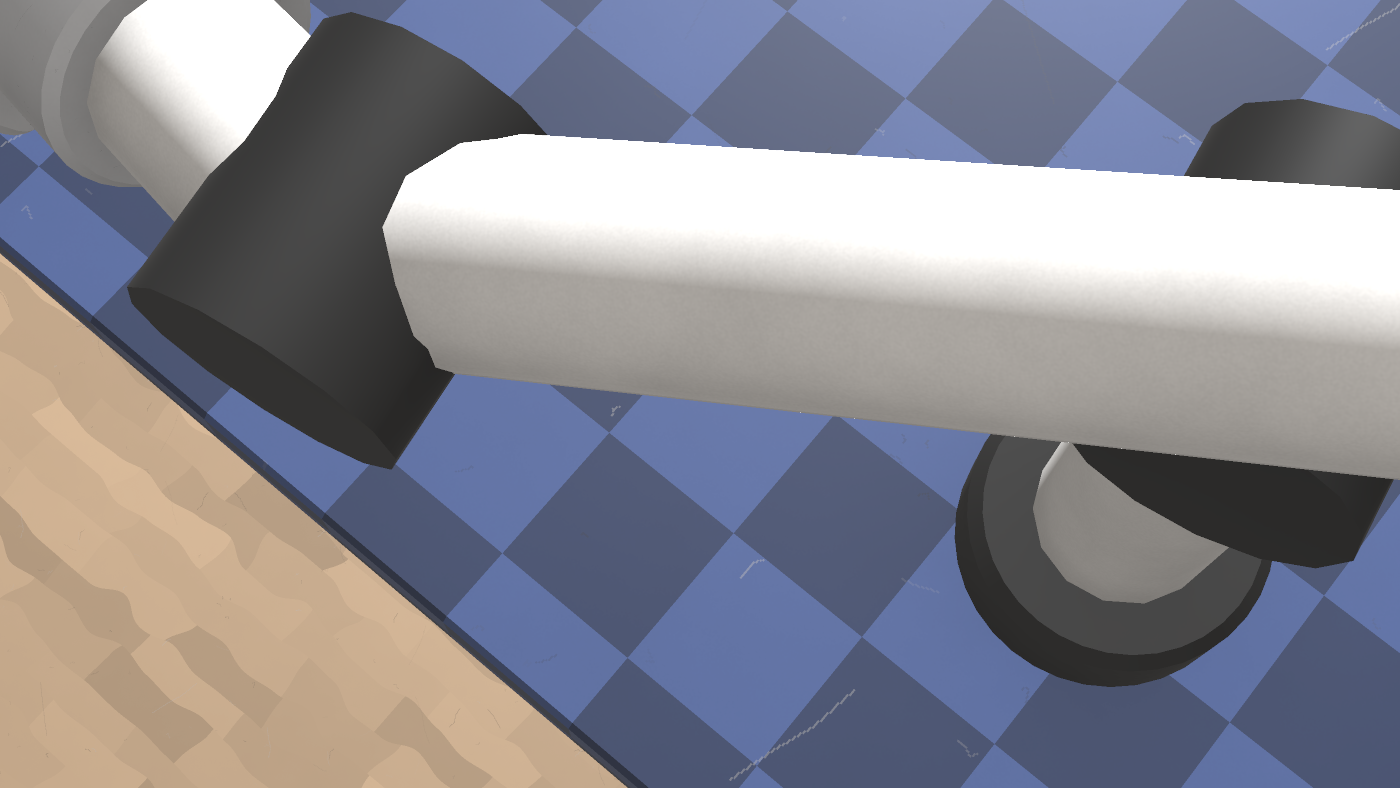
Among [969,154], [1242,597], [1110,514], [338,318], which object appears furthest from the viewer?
[969,154]

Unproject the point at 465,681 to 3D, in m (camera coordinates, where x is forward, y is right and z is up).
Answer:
(1.442, -0.173, -0.212)

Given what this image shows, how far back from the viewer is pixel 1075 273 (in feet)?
1.171

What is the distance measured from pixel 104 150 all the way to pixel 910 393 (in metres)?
0.212

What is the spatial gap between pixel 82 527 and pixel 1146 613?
1090 millimetres

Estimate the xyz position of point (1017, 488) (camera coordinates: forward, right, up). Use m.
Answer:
(0.574, 0.093, -0.028)

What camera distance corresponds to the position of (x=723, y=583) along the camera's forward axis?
1.969 ft

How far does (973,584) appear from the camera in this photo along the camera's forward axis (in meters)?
0.585

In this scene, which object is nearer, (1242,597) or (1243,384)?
(1243,384)

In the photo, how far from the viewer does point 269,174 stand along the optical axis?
1.340 feet

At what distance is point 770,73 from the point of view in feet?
2.146

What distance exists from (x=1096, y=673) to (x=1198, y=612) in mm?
34

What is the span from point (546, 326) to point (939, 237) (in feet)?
0.274

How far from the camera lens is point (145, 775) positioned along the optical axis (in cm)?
141.9

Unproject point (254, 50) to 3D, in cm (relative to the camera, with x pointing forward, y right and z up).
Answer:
(43.6, -9.9, 7.7)

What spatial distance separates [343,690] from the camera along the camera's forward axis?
4.722 feet

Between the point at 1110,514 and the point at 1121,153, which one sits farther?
the point at 1121,153

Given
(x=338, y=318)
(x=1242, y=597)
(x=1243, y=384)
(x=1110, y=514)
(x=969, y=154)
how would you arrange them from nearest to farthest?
(x=1243, y=384), (x=338, y=318), (x=1110, y=514), (x=1242, y=597), (x=969, y=154)

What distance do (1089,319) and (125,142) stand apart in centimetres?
22.5

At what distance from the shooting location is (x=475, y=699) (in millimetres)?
1438

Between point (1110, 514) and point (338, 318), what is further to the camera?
point (1110, 514)

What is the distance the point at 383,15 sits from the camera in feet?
2.163

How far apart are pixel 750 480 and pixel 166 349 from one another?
0.625 feet
